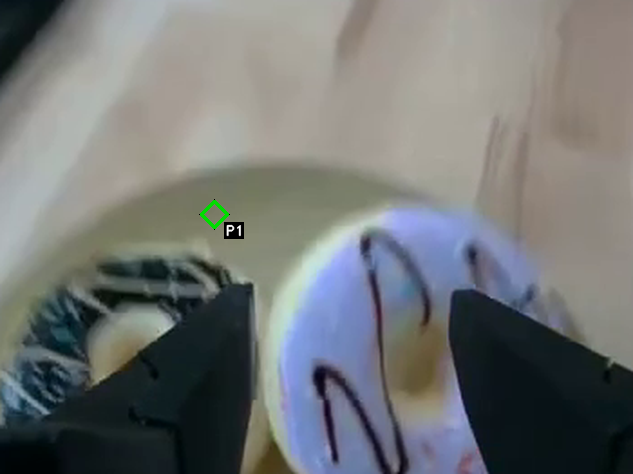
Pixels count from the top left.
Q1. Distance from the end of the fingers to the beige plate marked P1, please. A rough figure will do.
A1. ~9 cm.

